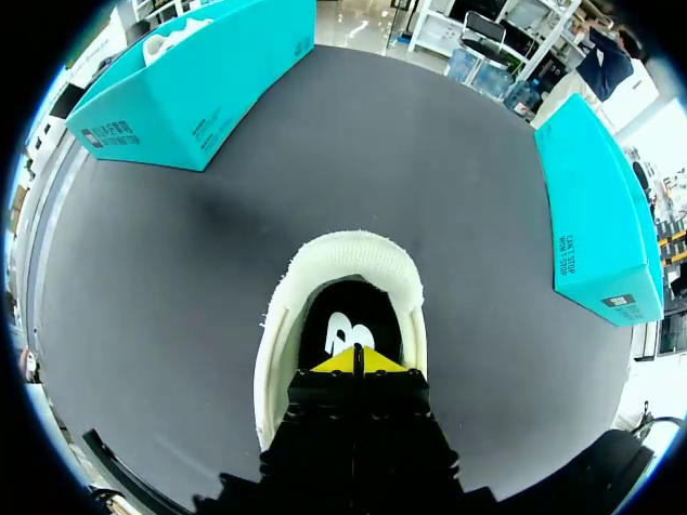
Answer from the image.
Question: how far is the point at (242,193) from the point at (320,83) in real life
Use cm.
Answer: 18.9 centimeters

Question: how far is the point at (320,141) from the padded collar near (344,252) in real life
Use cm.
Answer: 18.5 centimeters

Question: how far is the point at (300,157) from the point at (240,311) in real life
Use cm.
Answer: 15.1 centimeters

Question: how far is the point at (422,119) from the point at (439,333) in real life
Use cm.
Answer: 24.5 centimeters

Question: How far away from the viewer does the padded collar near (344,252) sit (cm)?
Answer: 7.2 centimeters

